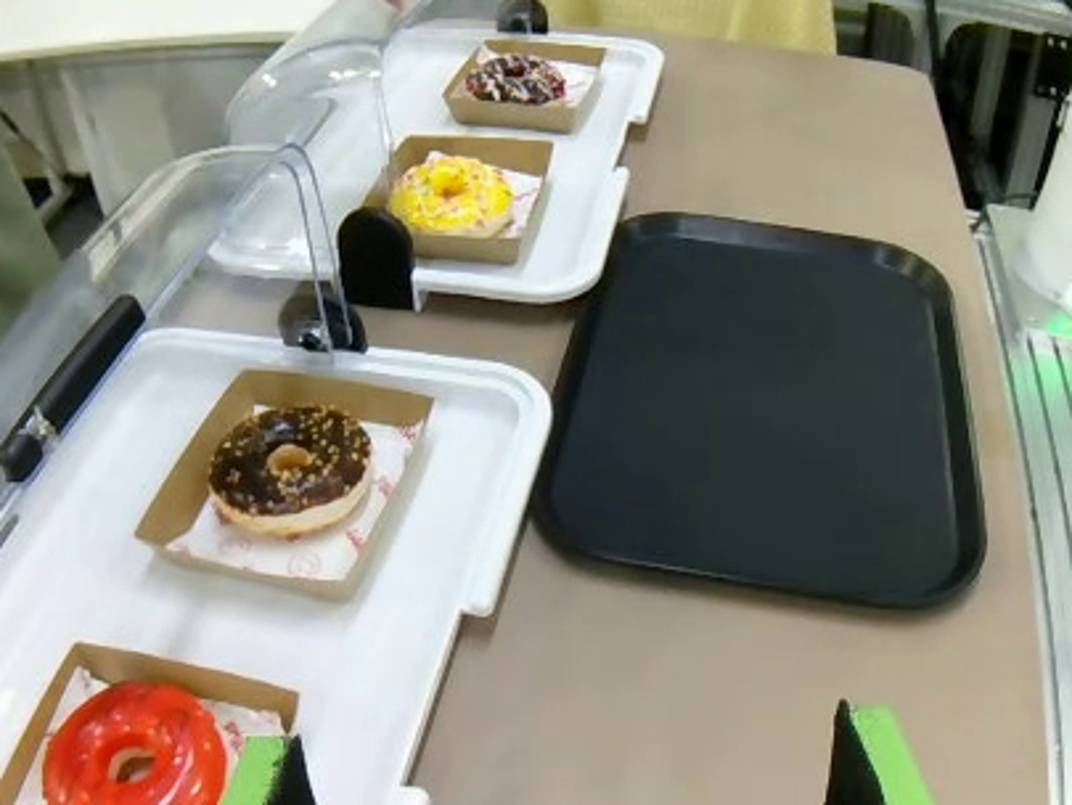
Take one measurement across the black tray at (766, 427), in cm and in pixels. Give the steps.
Real span ≈ 26.7 cm
Opposite edges: (562, 371), (972, 441)
Apparent span = √((972 - 562)² + (441 - 371)²) = 416 px
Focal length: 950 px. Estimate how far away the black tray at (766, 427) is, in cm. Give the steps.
Distance = focal length · real span / apparent span = 950 · 26.7 / 416 = 61.0 cm
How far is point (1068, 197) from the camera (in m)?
0.832
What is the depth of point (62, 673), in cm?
44.3
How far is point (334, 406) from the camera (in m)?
0.584
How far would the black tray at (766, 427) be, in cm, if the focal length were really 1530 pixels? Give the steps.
Distance = focal length · real span / apparent span = 1530 · 26.7 / 416 = 98.2 cm
